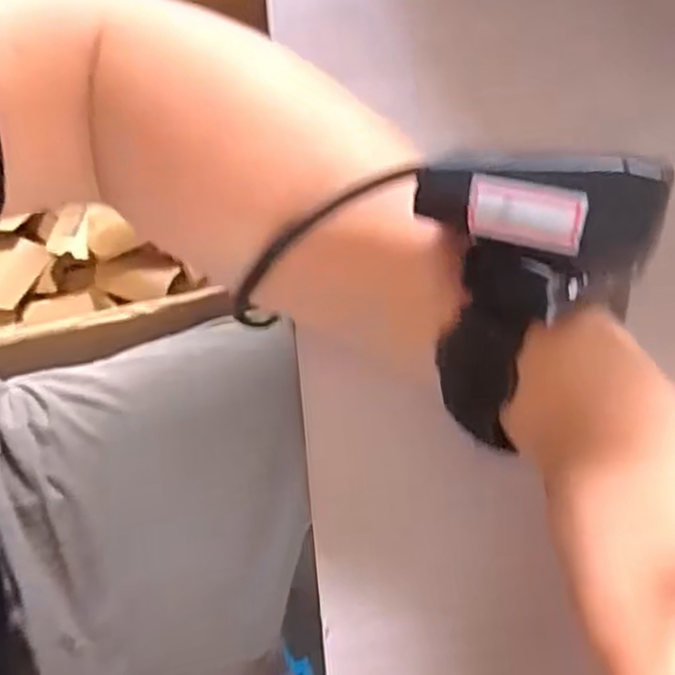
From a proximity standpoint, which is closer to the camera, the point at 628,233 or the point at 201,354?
the point at 628,233

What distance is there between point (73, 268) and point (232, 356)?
42.2 centimetres

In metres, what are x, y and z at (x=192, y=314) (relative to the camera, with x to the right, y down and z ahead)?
(-0.112, -0.020, 0.603)

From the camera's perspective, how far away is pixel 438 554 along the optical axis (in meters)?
0.27

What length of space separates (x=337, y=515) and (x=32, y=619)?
263 mm

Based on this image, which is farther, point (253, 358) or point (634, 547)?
point (253, 358)

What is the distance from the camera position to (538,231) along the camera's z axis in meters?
0.19

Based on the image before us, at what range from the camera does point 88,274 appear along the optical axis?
2.794 feet

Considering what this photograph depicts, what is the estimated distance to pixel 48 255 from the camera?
852mm

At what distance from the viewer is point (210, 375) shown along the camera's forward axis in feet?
1.63

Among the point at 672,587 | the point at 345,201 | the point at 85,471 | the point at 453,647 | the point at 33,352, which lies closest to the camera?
the point at 672,587

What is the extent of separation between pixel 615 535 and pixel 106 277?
71.8 centimetres

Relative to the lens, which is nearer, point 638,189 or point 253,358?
point 638,189

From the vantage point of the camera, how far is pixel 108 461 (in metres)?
0.48

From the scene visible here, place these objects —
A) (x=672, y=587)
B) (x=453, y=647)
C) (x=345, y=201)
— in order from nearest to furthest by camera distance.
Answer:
(x=672, y=587), (x=345, y=201), (x=453, y=647)

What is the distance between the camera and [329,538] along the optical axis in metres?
0.28

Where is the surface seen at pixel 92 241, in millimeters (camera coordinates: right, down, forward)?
(-251, -104, 807)

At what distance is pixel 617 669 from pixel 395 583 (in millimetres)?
108

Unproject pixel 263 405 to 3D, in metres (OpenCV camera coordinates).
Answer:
(-0.045, 0.044, 0.487)

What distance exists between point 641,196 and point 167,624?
1.338 feet

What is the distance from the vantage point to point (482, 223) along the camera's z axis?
0.20 metres

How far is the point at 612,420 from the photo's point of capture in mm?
200

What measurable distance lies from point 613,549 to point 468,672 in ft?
0.32
